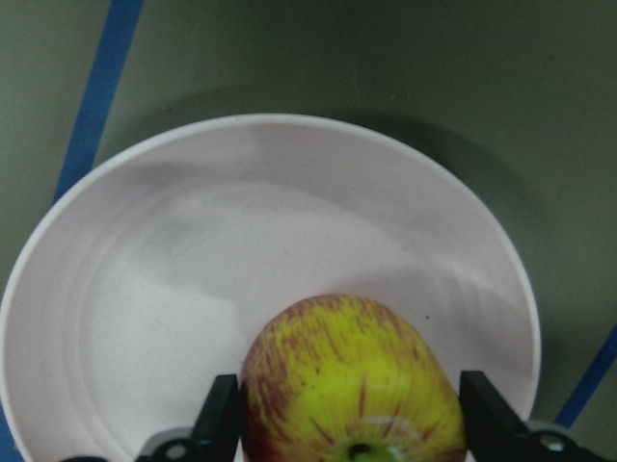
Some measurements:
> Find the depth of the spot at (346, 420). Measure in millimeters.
117 mm.
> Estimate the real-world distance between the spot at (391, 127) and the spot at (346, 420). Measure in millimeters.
104 mm.
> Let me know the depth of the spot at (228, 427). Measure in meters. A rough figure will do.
0.13 m.
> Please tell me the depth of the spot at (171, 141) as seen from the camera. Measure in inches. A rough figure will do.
6 in.
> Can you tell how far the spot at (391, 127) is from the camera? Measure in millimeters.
168 mm.
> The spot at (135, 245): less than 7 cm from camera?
No.
